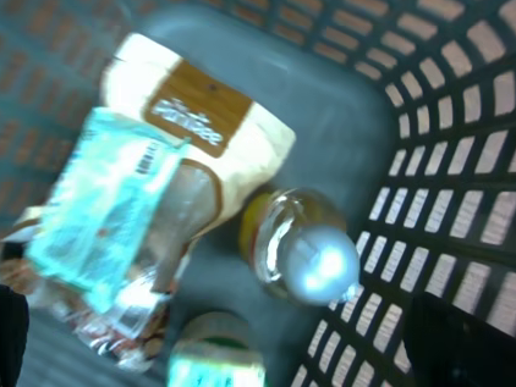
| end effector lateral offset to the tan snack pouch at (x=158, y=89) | 4.0 centimeters left |
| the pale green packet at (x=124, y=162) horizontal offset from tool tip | 6.0 centimeters left |
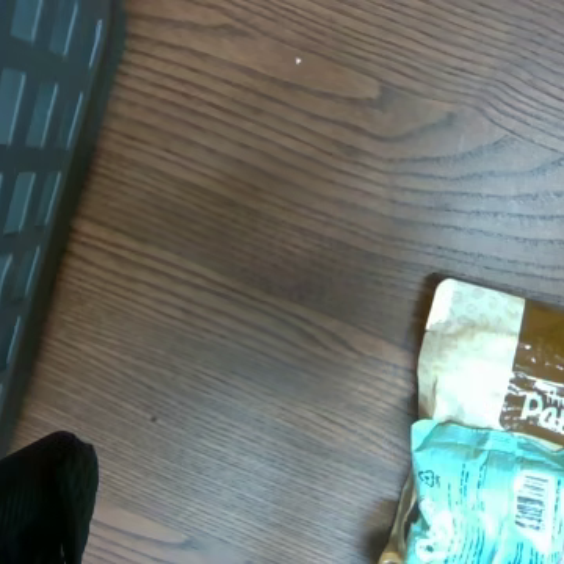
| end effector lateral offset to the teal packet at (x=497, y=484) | 7.7 centimeters right |
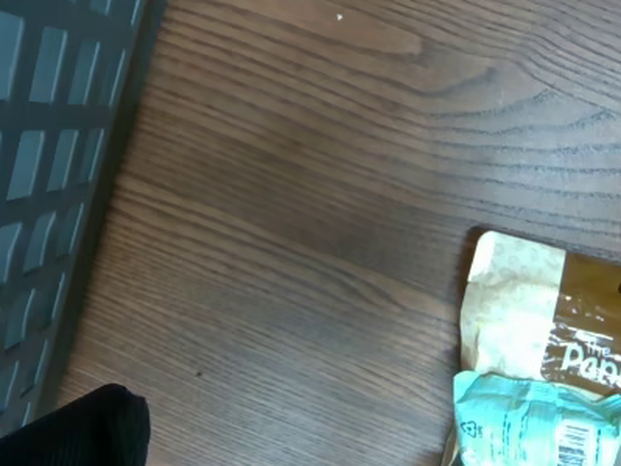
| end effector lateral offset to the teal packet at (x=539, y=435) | 7.4 centimeters right |
